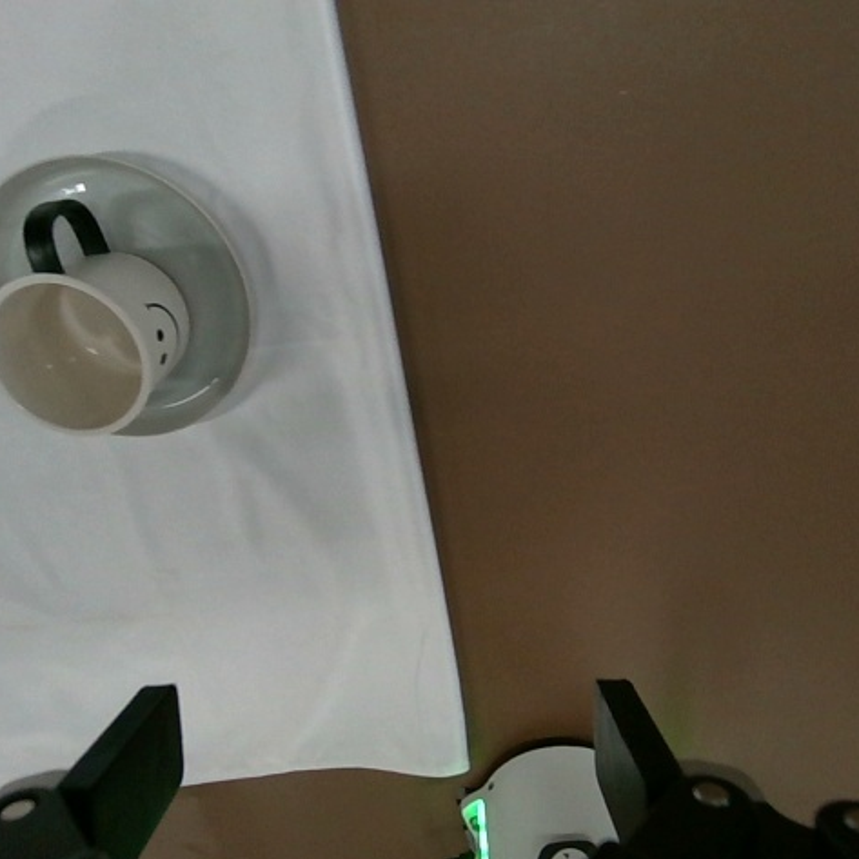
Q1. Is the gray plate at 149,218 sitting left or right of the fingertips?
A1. Left.

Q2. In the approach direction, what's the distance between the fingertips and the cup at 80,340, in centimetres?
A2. 31.7 centimetres.

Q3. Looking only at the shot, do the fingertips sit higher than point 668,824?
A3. Yes.

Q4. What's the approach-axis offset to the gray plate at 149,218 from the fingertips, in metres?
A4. 0.287 metres.

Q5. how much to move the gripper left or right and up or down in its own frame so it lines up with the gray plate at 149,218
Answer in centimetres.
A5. Left 16.2 centimetres, up 16.3 centimetres.

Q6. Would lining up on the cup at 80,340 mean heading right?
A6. No.

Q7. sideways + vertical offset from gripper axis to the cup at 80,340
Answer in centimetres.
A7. Left 22.3 centimetres, up 9.0 centimetres.

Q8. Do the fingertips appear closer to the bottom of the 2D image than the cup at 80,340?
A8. Yes.

